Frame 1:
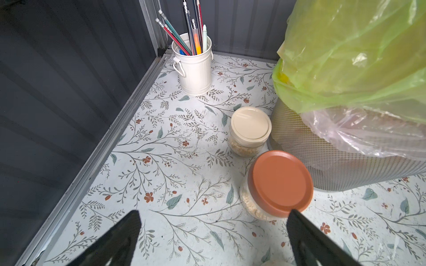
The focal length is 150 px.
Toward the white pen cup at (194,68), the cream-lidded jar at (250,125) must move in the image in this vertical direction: up.
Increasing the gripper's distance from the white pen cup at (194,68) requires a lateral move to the right.
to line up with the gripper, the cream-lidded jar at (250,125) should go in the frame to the left.
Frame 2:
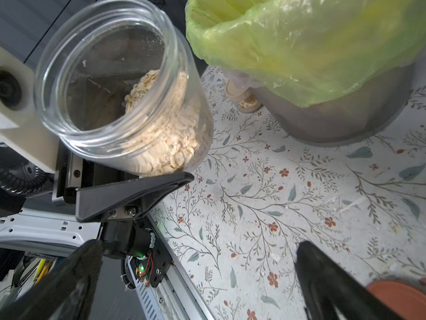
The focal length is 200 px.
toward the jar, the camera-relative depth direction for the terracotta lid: closer
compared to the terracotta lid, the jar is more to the left in this shot.
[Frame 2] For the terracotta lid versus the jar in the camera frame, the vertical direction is down.
